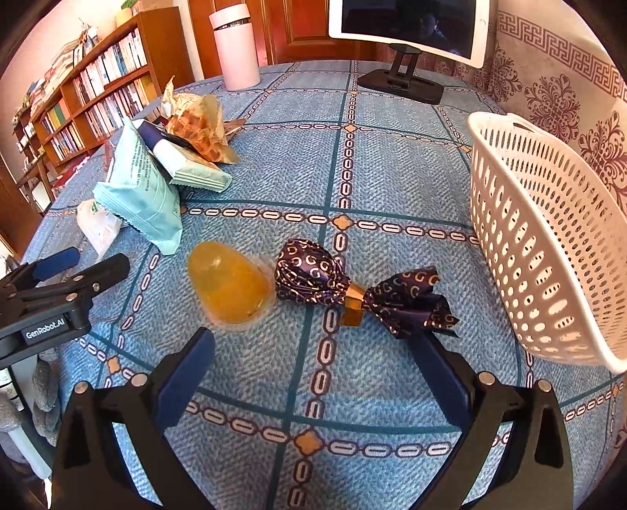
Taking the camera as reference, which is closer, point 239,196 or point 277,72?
point 239,196

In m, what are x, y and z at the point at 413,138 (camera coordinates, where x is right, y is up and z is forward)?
(0.103, 0.123, 0.208)

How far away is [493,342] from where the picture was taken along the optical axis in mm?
101

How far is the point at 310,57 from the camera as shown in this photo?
0.70 meters

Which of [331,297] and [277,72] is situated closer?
[331,297]

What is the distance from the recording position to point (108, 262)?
116 millimetres

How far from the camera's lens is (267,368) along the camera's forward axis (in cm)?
10.7

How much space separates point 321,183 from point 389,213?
5.5 centimetres

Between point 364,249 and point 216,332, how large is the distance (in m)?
0.10

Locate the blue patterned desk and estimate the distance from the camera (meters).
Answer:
(392,177), 0.174 meters

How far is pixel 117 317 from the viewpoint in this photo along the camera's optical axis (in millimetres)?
123

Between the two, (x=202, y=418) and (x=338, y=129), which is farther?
(x=338, y=129)

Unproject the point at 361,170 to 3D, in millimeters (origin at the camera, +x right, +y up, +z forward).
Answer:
(39, 71, 180)

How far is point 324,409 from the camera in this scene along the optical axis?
0.311ft

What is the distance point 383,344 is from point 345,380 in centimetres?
2.6

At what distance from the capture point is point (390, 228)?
0.15m

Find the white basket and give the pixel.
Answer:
(549, 243)

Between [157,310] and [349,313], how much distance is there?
11.5 centimetres

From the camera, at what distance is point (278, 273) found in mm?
109
